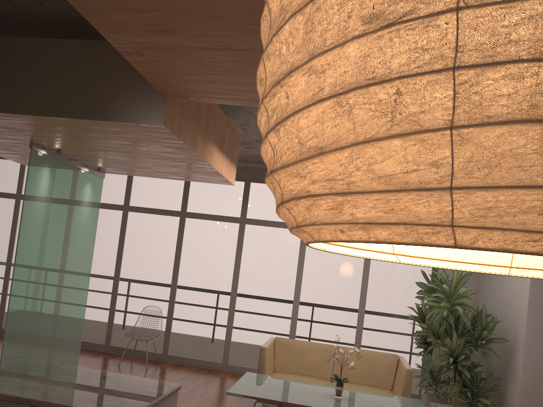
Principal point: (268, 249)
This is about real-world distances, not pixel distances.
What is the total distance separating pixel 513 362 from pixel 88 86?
5.06m

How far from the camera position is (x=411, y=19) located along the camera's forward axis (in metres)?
0.22

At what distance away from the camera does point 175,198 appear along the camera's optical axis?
7.81 m

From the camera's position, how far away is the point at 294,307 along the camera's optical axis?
739cm

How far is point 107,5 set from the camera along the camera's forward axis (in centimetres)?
205

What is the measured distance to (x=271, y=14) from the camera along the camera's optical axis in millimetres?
334

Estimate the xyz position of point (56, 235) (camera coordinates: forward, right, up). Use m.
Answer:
(4.79, -2.17, 0.14)

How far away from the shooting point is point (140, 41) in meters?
2.36

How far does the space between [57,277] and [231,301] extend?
3170 millimetres

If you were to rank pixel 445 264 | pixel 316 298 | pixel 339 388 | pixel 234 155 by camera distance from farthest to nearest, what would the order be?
pixel 316 298, pixel 234 155, pixel 339 388, pixel 445 264

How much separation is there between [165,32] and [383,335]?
591cm

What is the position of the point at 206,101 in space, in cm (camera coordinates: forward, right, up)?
(314, -42, 99)

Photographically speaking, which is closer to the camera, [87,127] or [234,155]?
[87,127]

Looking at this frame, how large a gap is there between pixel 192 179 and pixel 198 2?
133 inches

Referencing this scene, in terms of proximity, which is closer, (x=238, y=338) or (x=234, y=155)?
(x=234, y=155)

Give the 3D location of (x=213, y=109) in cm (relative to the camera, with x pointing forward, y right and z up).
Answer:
(425, -50, 127)

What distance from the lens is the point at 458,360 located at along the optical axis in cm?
537

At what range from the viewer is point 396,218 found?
0.83 feet

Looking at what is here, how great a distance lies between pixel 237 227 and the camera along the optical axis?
7.62 metres

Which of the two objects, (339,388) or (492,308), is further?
(492,308)

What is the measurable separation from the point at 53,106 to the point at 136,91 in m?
0.63

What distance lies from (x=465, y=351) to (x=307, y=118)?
5802 mm

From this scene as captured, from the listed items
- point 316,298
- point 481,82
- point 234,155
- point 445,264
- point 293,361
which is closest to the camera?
point 481,82
